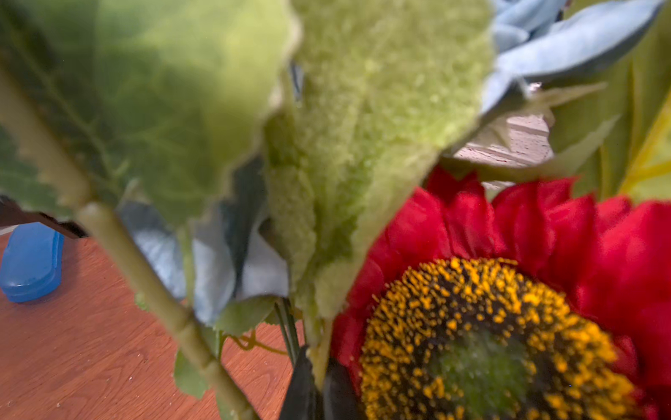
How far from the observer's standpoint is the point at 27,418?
268mm

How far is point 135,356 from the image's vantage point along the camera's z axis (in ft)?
1.09

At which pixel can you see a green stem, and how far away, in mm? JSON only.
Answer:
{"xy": [321, 359], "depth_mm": 77}

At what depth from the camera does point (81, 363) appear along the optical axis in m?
0.32

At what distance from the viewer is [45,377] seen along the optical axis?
0.977 ft

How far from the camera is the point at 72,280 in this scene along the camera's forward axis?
1.309 feet

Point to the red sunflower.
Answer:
(544, 302)

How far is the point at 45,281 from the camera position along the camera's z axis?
1.178 feet
